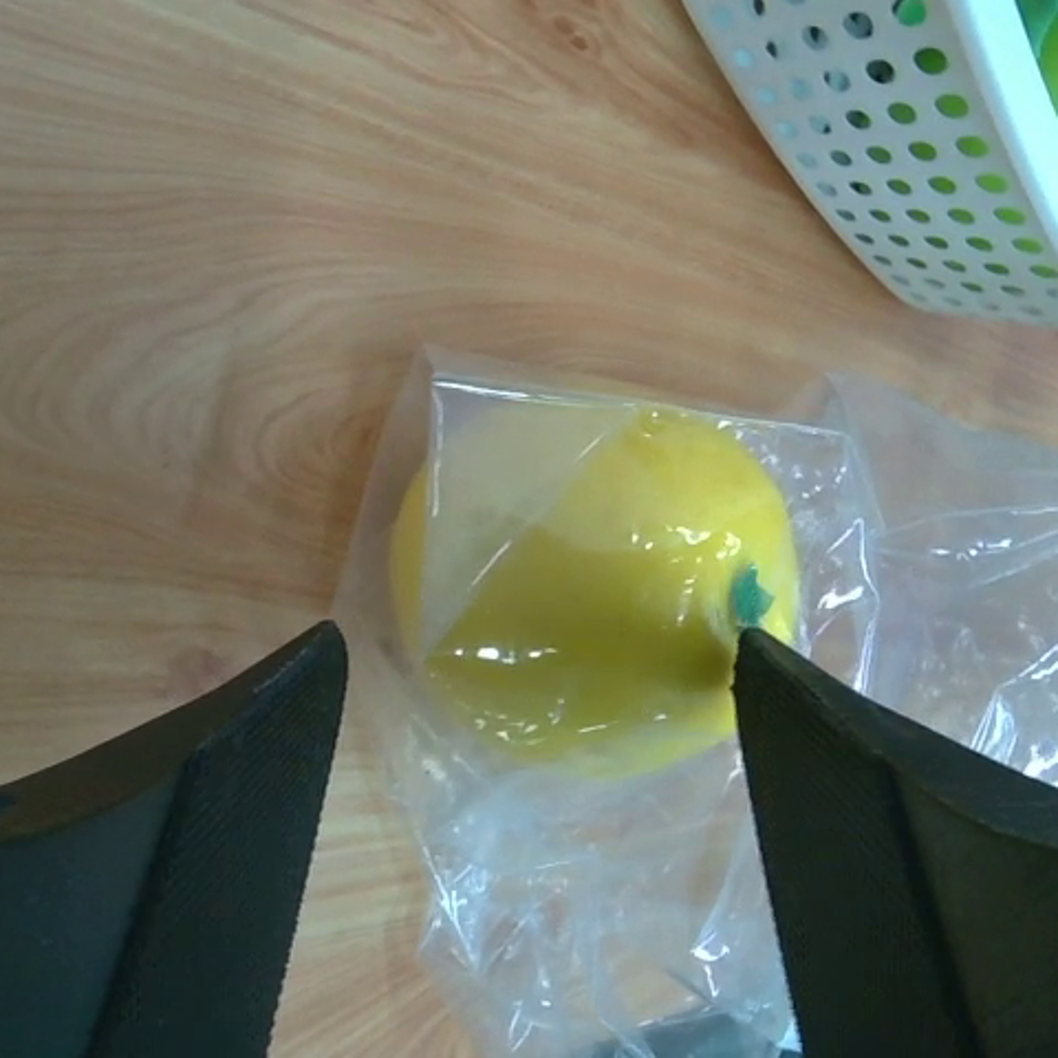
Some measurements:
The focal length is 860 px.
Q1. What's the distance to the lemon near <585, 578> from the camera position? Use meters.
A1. I'd estimate 0.145 m.

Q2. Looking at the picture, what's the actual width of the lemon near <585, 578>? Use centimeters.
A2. Somewhere near 7.7 cm.

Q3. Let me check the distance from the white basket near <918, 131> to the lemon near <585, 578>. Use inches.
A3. ~5.0 in

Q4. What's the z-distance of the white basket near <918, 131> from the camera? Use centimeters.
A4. Looks like 18.6 cm.

